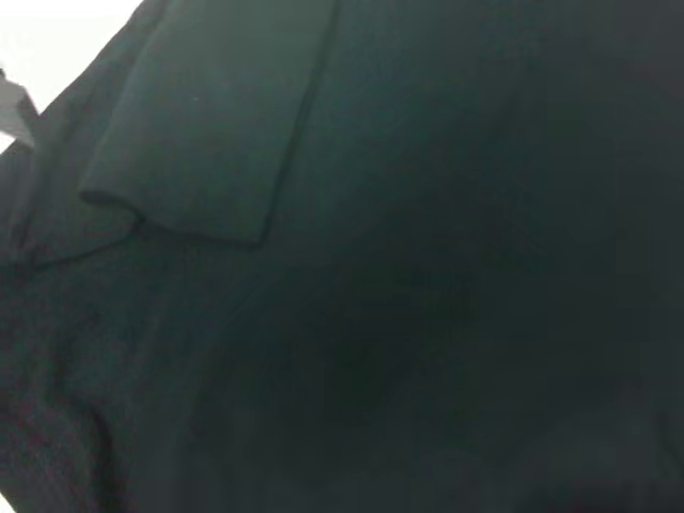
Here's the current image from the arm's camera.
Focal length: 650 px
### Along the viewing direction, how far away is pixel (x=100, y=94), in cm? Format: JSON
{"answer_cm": 38.6}

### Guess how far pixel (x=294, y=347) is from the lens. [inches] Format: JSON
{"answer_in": 11.5}

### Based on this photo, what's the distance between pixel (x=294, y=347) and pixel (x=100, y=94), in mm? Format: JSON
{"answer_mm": 206}

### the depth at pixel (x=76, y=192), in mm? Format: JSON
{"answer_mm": 359}

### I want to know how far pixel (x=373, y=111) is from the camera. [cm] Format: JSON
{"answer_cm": 33.4}

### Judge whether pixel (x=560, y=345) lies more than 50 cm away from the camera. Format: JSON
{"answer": false}

